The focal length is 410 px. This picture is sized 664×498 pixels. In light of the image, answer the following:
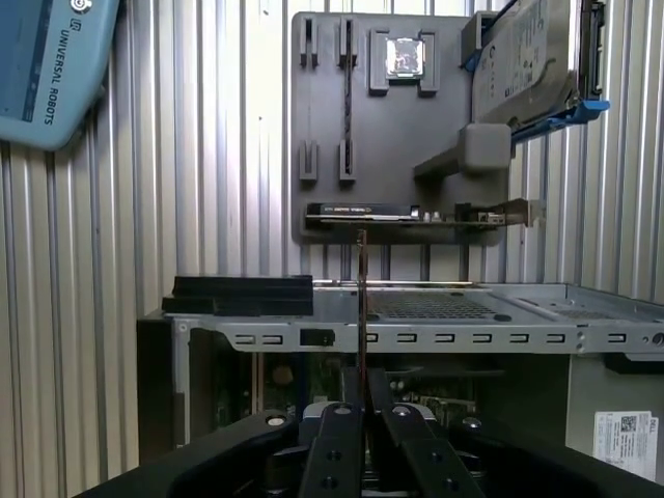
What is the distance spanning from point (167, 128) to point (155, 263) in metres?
0.128

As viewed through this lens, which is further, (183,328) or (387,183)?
(387,183)

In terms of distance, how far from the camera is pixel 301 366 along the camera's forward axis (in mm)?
388

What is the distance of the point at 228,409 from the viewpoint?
38.8 cm

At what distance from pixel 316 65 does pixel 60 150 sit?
253mm

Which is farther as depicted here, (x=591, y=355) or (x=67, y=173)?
(x=67, y=173)

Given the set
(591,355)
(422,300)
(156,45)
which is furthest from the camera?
(156,45)

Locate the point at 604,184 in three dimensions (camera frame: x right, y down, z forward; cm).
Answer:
(27.3, -7.0, 40.8)

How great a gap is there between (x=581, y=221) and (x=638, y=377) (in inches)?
7.72

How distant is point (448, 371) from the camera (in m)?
0.251

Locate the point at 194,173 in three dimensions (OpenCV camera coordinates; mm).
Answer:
(-131, -75, 387)

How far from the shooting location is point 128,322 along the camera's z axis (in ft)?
1.288

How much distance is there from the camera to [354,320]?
0.795ft

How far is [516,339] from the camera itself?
23.6 cm

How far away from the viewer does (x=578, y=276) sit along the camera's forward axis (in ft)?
1.351

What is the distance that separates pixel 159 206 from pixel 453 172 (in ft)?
0.882

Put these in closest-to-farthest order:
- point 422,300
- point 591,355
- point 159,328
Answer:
point 159,328, point 591,355, point 422,300

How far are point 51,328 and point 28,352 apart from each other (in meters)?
0.033

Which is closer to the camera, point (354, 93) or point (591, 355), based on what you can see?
point (591, 355)

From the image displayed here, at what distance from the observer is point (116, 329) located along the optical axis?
1.288ft

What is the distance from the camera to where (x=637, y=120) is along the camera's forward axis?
0.405 meters

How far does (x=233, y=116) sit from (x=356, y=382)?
1.022ft

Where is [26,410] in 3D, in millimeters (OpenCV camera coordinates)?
(-298, 153, 395)
